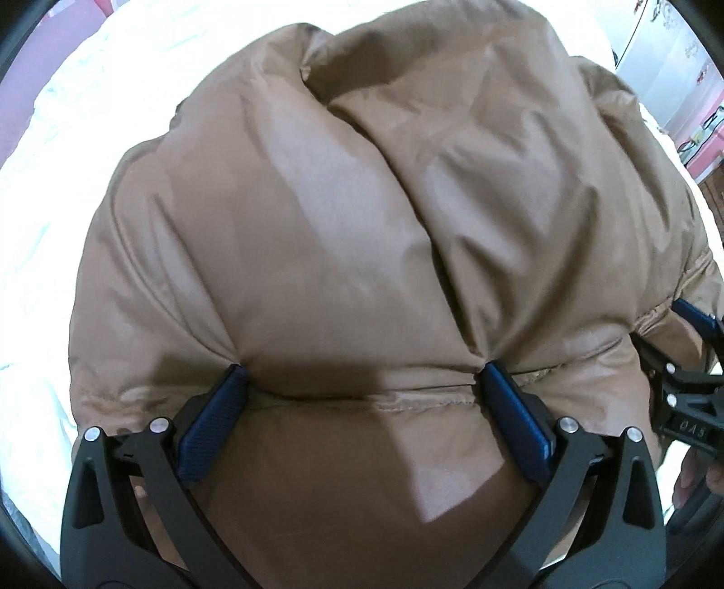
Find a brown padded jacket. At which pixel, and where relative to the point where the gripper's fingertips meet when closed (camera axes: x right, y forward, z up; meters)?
[362, 204], offset (-0.001, -0.048, 0.061)

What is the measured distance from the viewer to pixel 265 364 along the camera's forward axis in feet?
0.317

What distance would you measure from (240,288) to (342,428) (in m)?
0.062

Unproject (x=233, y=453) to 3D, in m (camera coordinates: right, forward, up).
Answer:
(-0.049, 0.084, -0.061)

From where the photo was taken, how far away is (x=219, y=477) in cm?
7.4

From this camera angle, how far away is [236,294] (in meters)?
0.092

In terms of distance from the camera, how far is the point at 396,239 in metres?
0.084

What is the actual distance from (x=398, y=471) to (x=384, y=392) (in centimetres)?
2.9

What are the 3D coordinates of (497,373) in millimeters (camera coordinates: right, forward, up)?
(48, 92, -30)

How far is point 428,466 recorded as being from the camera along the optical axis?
3.12 inches

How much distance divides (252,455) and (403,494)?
0.055 meters

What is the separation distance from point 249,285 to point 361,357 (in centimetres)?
4.5

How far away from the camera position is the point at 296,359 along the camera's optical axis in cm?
9.3

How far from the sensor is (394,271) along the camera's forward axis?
86 millimetres

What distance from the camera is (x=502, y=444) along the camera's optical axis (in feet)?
0.267
